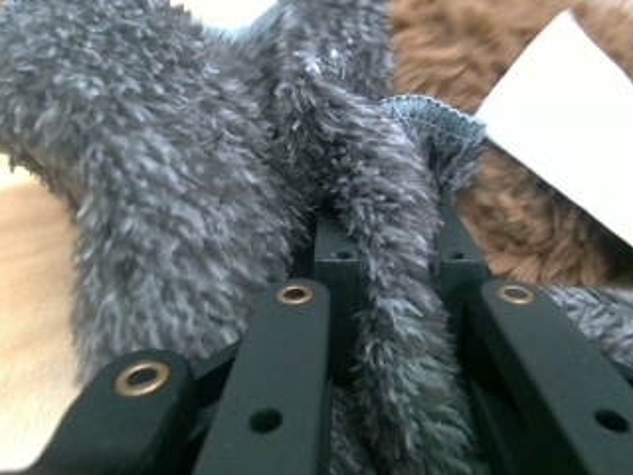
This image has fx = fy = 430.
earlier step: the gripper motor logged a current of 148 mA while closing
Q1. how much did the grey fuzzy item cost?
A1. can't tell from a photo

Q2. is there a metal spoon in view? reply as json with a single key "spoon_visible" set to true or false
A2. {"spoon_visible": false}

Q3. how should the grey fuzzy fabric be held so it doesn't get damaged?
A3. grip gently, don't yank it

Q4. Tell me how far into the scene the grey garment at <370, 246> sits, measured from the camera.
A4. ~86mm

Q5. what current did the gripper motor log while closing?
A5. it logged 148 mA while closing.

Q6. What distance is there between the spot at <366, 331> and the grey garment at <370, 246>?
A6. ~17mm

